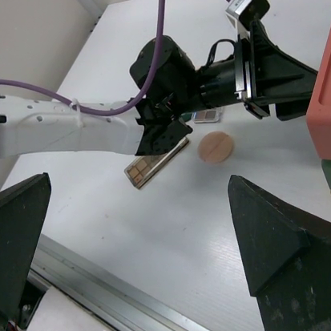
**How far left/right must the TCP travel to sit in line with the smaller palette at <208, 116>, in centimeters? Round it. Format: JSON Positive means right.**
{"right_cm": 11}

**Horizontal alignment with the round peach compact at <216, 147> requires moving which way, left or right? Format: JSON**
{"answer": "right"}

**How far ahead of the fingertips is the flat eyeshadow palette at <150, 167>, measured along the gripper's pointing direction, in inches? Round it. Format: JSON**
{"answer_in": 10}

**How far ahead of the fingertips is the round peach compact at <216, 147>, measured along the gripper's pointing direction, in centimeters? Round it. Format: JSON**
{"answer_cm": 25}

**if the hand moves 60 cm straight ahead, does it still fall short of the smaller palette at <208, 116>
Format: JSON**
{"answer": false}

